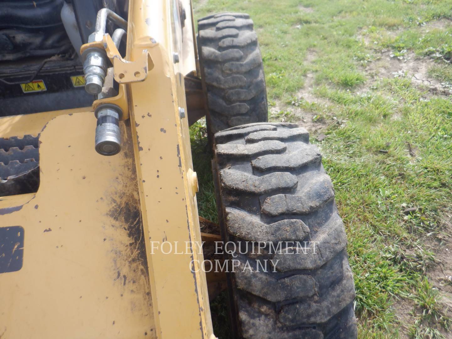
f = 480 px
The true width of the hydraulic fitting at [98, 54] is 1.8 in.
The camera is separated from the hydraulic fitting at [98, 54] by 39.9 in.
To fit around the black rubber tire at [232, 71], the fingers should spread 9.0 in.
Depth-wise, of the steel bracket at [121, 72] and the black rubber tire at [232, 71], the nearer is the steel bracket.
